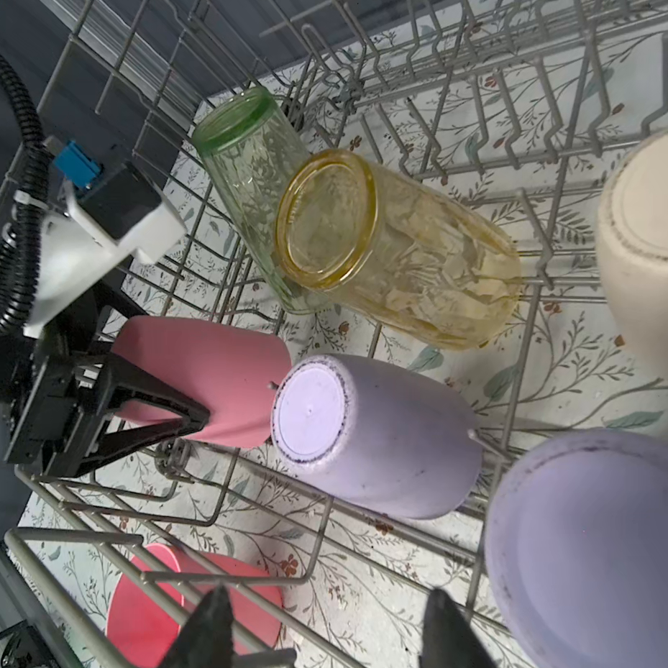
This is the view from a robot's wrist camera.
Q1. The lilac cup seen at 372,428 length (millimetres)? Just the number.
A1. 117

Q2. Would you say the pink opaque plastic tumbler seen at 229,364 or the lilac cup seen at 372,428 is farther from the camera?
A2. pink opaque plastic tumbler

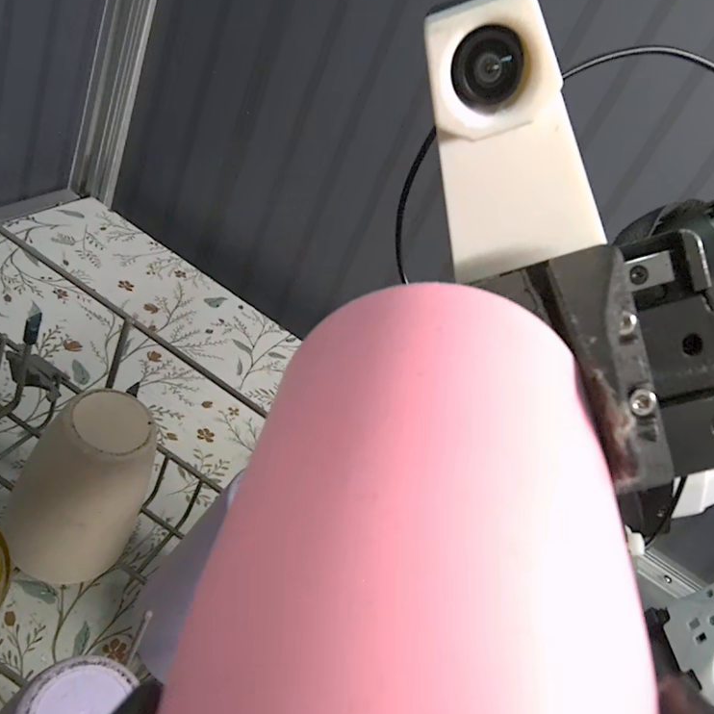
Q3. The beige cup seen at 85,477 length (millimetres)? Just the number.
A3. 127

